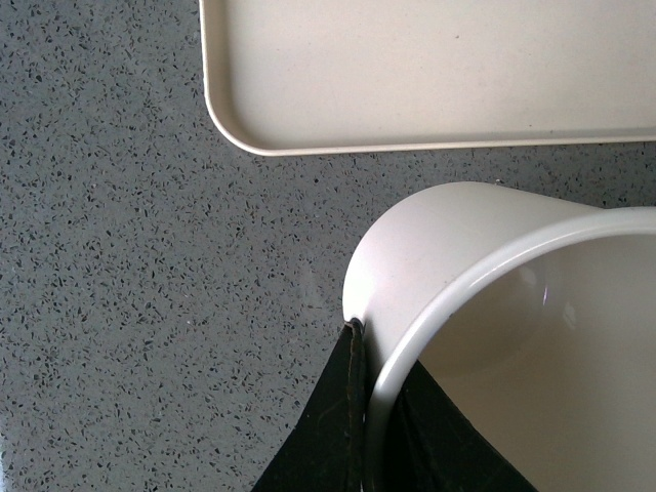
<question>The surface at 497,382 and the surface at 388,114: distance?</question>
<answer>The actual distance between the surface at 497,382 and the surface at 388,114 is close to 14.5 centimetres.</answer>
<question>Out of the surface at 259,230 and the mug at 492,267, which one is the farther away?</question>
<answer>Of the surface at 259,230 and the mug at 492,267, the more distant from the viewpoint is the surface at 259,230.</answer>
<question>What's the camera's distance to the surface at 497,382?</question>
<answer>The camera sees the surface at 497,382 at a depth of 15.4 centimetres.</answer>
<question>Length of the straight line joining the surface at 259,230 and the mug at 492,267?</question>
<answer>The surface at 259,230 and the mug at 492,267 sit about 16.5 centimetres from each other.</answer>
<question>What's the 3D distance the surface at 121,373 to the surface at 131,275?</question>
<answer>Measured point to point, the surface at 121,373 and the surface at 131,275 are 5.1 centimetres apart.</answer>
